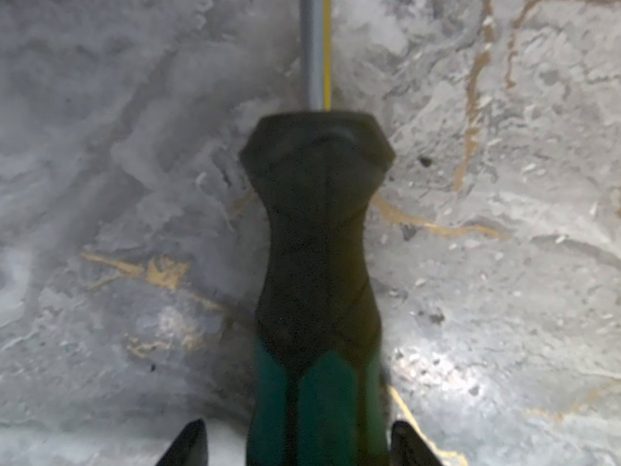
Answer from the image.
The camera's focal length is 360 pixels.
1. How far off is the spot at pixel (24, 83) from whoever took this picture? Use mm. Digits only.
80
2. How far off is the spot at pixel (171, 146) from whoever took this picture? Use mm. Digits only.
84
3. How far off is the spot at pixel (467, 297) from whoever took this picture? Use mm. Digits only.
93
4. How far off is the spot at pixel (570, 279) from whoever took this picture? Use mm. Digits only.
93
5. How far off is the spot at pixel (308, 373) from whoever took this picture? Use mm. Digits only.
65
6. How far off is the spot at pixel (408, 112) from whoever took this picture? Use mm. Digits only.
84
